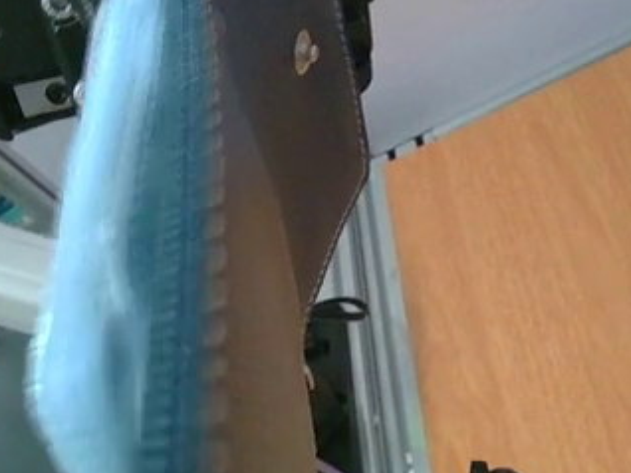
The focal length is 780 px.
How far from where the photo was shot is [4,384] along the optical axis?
0.839 m

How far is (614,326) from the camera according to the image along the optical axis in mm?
502

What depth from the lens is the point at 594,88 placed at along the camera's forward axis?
634mm

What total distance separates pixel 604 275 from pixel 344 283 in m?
0.216

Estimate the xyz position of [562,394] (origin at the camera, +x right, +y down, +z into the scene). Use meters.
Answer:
(0.157, 0.100, 0.495)

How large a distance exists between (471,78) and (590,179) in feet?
0.659

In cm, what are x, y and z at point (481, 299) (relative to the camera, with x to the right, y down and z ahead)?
(12.2, 4.6, 57.3)

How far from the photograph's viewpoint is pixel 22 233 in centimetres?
46.8

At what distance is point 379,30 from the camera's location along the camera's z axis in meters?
0.701

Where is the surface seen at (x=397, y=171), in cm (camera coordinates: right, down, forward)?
(7.4, -5.8, 70.6)

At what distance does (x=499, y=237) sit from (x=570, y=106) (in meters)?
0.133

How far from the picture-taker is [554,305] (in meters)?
0.536

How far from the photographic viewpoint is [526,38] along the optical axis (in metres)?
0.711

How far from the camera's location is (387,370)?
0.580 meters

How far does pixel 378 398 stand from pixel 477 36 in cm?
34.5

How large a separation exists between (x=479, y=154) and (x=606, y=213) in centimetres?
13.6

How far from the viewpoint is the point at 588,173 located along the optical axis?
0.586 m
